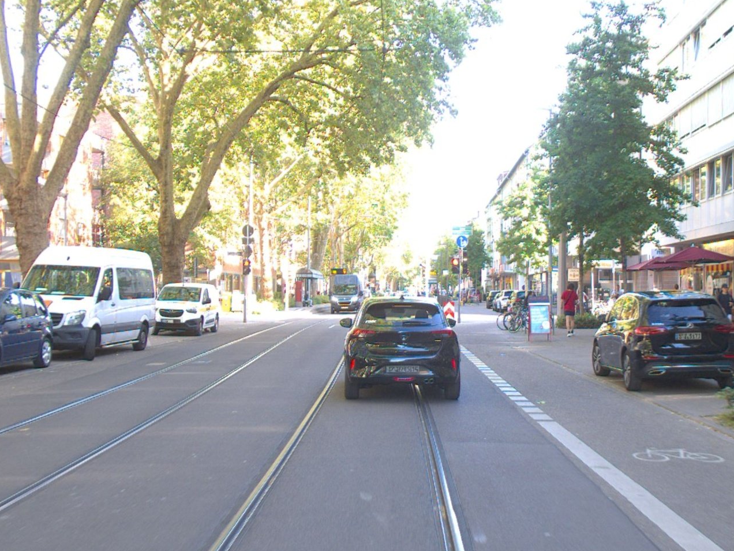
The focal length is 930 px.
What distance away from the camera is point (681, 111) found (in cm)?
3860

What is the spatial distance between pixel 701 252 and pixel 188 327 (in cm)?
1880

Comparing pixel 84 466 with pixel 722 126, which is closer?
pixel 84 466

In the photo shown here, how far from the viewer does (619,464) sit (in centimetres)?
845

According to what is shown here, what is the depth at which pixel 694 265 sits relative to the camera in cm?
3464

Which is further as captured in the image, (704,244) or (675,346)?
(704,244)

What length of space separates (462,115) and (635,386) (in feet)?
88.1

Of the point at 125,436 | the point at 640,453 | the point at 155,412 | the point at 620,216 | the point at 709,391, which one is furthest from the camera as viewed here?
the point at 620,216

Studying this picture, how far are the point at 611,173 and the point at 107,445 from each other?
23898 mm

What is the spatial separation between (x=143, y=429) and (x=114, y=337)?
42.8 feet

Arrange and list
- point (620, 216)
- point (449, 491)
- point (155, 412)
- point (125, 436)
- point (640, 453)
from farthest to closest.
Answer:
1. point (620, 216)
2. point (155, 412)
3. point (125, 436)
4. point (640, 453)
5. point (449, 491)

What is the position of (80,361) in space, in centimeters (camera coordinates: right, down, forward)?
(-652, 187, 2174)

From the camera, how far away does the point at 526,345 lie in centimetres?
2721

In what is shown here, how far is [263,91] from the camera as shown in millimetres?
45466

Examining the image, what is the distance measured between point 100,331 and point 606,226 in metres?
15.5

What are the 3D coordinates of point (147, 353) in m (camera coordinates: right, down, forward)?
(-5.56, 1.90, 24.10)

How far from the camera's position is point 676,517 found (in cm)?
647

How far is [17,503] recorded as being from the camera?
706 cm

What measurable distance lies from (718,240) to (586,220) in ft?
28.0

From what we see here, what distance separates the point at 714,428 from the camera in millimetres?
10748

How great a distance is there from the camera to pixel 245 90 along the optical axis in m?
47.5

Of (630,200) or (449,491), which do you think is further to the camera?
(630,200)

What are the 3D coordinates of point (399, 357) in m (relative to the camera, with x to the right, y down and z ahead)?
(0.45, 1.07, 12.73)
